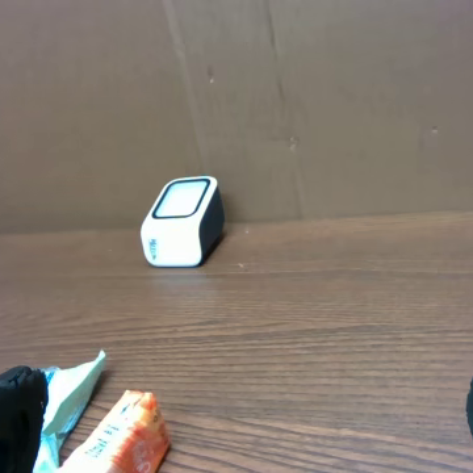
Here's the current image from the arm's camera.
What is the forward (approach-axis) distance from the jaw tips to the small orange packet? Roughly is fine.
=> 114 mm
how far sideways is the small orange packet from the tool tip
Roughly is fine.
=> left 89 mm
